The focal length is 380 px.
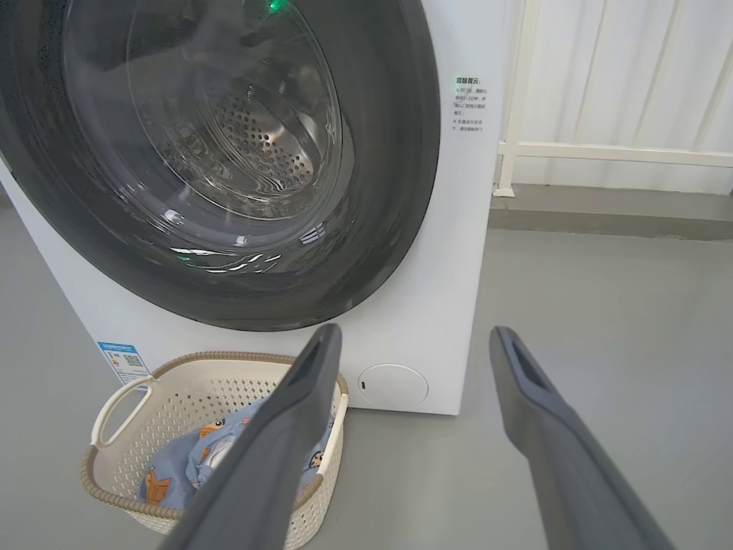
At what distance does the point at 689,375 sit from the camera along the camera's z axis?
0.61 m

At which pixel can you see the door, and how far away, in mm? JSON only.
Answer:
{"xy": [389, 153], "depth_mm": 323}

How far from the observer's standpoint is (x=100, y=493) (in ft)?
1.27

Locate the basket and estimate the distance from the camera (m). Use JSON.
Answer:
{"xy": [167, 406], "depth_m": 0.538}

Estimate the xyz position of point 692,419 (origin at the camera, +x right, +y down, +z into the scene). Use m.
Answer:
(0.513, 0.230, 0.540)

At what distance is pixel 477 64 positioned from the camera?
0.30m

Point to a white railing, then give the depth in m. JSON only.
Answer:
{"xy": [679, 153], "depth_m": 0.994}

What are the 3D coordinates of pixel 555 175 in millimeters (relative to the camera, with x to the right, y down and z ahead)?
(628, -333, 1205)

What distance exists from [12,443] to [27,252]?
0.75 metres

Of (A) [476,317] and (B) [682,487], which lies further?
(A) [476,317]

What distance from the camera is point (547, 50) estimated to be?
3.202 feet

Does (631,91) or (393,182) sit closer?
(393,182)

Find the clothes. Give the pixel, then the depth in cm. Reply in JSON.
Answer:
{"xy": [175, 474], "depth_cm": 47.7}

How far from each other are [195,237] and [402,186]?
10.60 inches

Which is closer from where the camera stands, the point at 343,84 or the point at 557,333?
the point at 343,84

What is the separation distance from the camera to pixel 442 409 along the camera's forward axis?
556mm

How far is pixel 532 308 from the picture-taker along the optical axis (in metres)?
0.80

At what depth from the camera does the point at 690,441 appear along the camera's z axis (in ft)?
1.68

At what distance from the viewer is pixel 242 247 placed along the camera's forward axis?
0.46 m

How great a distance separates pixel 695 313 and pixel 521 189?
24.34 inches

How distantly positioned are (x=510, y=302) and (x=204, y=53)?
2.303 feet
